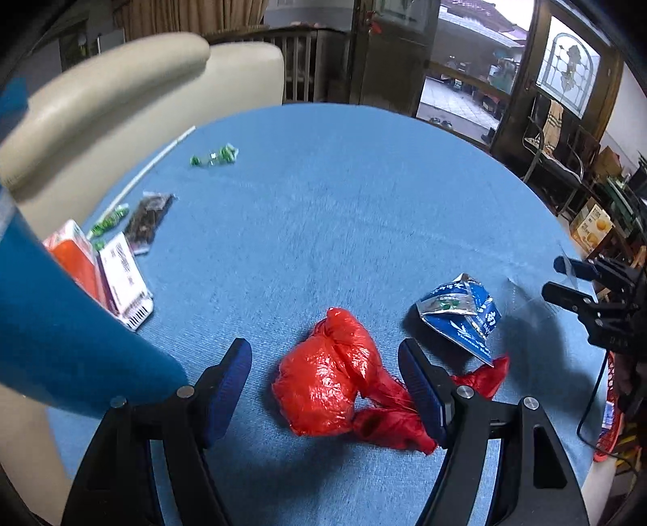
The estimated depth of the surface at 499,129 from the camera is 171.5 cm.
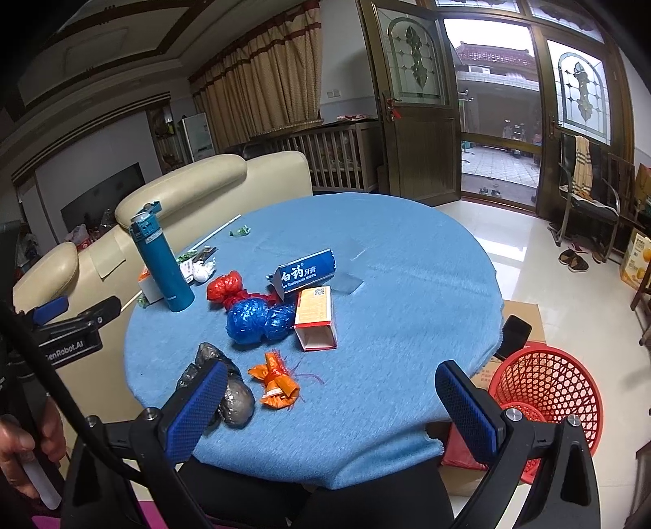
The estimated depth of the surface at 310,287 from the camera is 38.3 cm.
